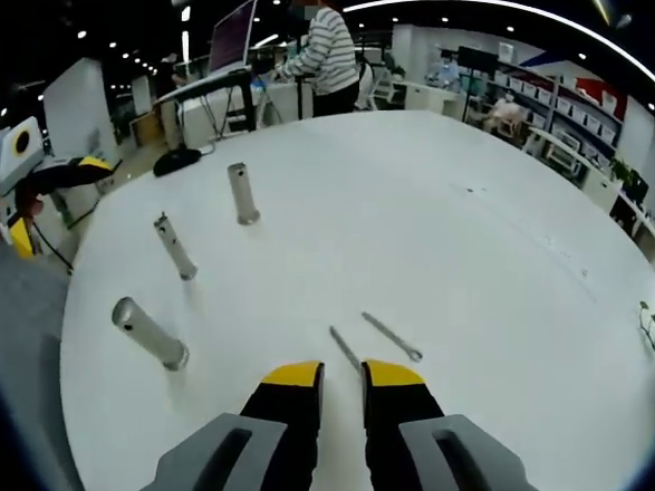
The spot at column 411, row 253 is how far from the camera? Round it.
21 cm.

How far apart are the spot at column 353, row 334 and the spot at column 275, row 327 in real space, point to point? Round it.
Close to 6 cm.

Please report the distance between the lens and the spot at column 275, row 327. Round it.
Looks like 16 cm.

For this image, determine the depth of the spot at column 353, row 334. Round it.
I'd say 15 cm.

